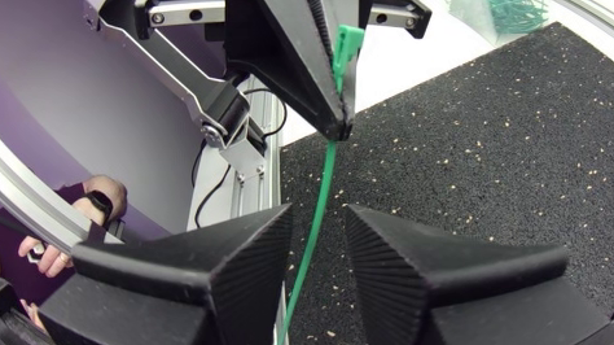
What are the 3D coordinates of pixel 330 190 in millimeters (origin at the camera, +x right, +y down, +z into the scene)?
(34, 25, 415)

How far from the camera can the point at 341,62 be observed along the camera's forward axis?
8.2 cm

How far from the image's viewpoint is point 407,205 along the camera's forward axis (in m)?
0.34

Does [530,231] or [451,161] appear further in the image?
[451,161]

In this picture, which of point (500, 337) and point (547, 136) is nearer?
point (500, 337)

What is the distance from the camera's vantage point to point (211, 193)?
0.57 m

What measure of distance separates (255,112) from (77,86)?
1.35 metres

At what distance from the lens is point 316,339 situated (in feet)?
0.97

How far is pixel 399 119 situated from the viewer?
0.42 meters

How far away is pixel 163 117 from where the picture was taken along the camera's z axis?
73.70 inches

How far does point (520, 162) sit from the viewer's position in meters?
0.28

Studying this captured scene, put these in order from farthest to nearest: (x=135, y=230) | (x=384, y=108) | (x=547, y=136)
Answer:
(x=135, y=230) → (x=384, y=108) → (x=547, y=136)

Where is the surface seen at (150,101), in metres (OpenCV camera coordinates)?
(-1.085, -0.452, 1.790)

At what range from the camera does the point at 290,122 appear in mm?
574

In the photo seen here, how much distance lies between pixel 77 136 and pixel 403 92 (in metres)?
1.51

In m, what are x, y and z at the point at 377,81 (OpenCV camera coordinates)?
(0.131, -0.168, 0.518)

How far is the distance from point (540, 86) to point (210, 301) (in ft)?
1.52

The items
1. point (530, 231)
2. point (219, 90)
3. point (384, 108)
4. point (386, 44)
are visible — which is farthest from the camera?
point (386, 44)

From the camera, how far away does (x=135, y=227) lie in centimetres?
136.8

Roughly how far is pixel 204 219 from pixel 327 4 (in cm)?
50.9

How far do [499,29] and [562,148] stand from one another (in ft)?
0.81

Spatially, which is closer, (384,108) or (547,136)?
(547,136)

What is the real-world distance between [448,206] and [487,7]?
1.073 ft
